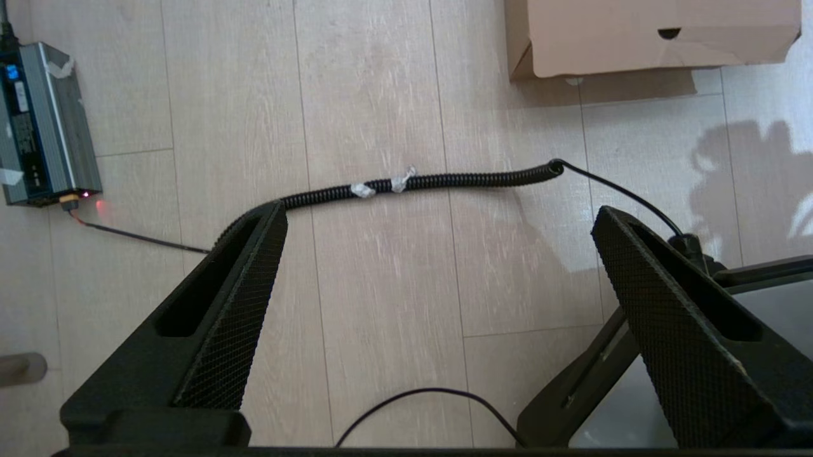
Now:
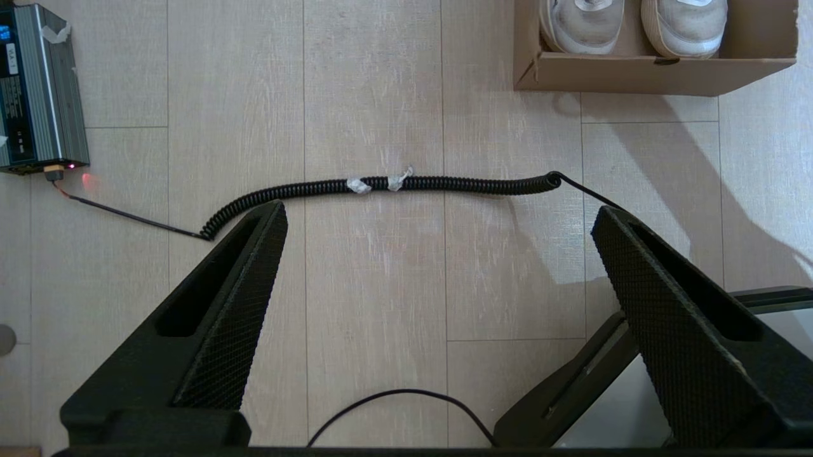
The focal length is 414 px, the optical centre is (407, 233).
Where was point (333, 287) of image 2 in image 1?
[346, 292]
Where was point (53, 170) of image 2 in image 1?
[68, 200]
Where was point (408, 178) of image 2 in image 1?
[411, 178]
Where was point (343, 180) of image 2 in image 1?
[347, 186]
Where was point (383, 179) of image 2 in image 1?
[387, 181]
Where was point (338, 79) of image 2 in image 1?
[334, 87]
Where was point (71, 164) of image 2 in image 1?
[85, 192]
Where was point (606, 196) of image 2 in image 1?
[611, 180]
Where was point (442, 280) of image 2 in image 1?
[453, 277]
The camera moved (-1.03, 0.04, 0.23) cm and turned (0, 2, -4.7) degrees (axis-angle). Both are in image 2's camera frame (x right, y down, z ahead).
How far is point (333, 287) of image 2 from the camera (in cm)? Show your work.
Same point in image 1: (346, 292)
Lens distortion: small
Corrected for the turn = (346, 292) rotated by (0, -2, 4.7) degrees = (326, 287)
Shift in x = 326 - 333 = -7 px, too small to triangulate
Depth ≈ 62.5 cm
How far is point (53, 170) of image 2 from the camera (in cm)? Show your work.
Same point in image 1: (68, 200)
Lens distortion: small
Corrected for the turn = (68, 200) rotated by (0, -2, 4.7) degrees = (47, 170)
Shift in x = 47 - 53 = -6 px, too small to triangulate
Depth ≈ 59.8 cm
